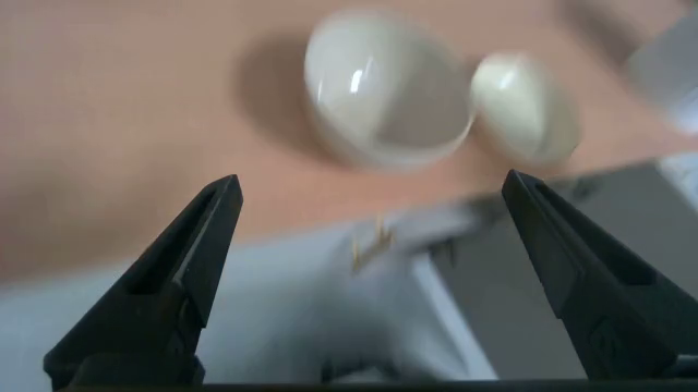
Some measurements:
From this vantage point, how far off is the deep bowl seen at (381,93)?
0.343 metres

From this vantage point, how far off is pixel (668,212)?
0.535 metres

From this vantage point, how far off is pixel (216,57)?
0.315 metres

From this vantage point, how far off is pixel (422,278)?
1.159 metres

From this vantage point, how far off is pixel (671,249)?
0.548 metres

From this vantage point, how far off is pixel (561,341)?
0.774 metres

